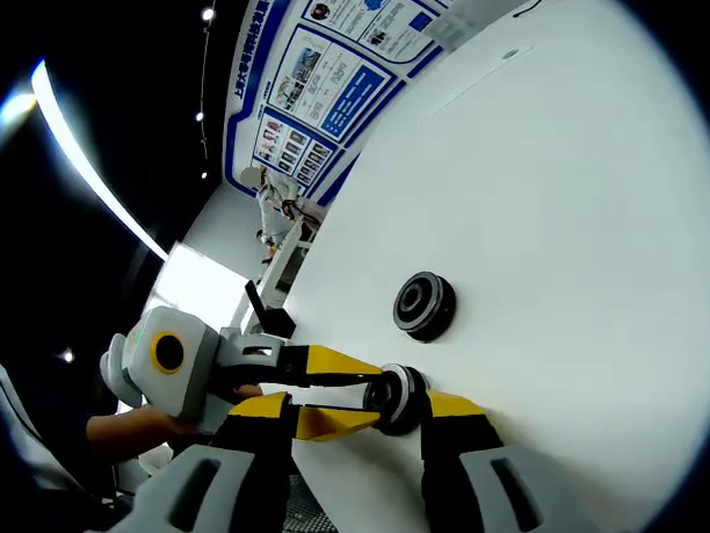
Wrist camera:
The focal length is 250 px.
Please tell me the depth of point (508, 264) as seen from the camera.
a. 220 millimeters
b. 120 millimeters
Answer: b
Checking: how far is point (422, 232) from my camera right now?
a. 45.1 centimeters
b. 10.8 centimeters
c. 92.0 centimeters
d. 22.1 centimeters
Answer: d
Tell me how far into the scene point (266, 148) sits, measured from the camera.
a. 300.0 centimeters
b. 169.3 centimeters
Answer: a
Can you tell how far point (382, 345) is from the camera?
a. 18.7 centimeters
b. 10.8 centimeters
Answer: a
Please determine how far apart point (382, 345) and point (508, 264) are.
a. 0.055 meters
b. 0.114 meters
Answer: b
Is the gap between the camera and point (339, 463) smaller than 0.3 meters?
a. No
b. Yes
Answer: b
